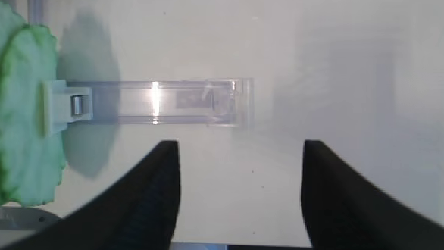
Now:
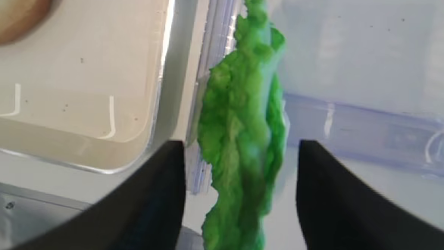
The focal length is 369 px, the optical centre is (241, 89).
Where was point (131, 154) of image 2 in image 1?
out of view
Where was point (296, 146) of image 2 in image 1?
[109, 120]
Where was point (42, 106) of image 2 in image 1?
out of view
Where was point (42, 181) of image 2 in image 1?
out of view
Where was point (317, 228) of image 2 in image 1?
on the gripper
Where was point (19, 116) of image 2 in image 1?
out of view
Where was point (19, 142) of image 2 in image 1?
out of view
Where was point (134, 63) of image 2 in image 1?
out of view
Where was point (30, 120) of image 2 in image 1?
out of view
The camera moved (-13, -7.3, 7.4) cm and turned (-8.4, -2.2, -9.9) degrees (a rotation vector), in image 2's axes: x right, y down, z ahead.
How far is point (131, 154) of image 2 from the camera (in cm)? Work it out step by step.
In image 1: out of view, so can't triangulate
Depth ≈ 22.4 cm
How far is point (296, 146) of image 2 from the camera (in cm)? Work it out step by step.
In image 1: (109, 120)
Lens distortion: small
Without the rotation = (109, 120) rotated by (8.4, 2.2, 9.9) degrees = (126, 44)
Disparity in x = 126 − 296 = -170 px
Pixels from centre = 126 − 241 = -115 px
Depth = (focal length × move right − pixels from centre × move ahead) ÷ disparity = (369 × (-13) − (-115) × 7.4) ÷ (-170) = (-4797 − (-851)) ÷ (-170) = -3946 ÷ (-170) = 23.2 cm
